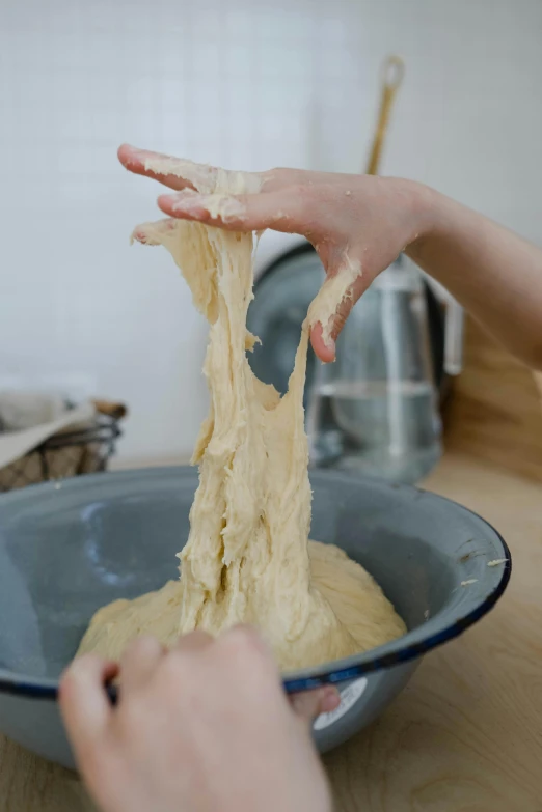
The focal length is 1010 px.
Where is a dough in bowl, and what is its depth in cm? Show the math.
Pixel: (248, 477)
Edges: (215, 170), (286, 668)
Size in pixels = √((286 − 215)² + (668 − 170)²) = 503 px
Real size ≈ 25.8 cm
Distance from the camera = focal length × real size / size in pixels = 1010 × 25.8 / 503 = 51.8 cm
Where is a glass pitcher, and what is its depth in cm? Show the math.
Pixel: (380, 386)
Edges: (368, 473), (401, 255)
Size in pixels = √((401 − 368)² + (473 − 255)²) = 220 px
Real size ≈ 20.6 cm
Distance from the camera = focal length × real size / size in pixels = 1010 × 20.6 / 220 = 94.6 cm
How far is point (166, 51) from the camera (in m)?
0.993
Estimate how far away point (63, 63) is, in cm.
96.8
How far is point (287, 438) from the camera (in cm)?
54.5
